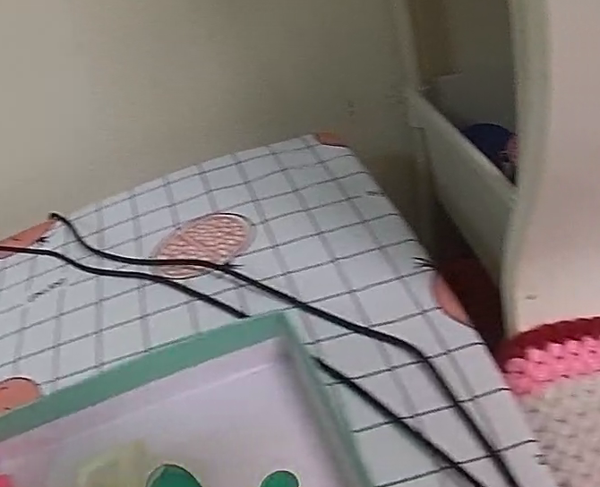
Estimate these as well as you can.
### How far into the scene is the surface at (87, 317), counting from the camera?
About 325 millimeters.

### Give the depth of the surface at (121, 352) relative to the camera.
About 295 millimeters.

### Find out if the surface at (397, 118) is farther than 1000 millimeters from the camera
No.

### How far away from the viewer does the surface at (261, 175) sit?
About 419 millimeters.

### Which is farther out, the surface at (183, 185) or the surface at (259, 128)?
The surface at (259, 128).

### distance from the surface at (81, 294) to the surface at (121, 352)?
About 74 millimeters.

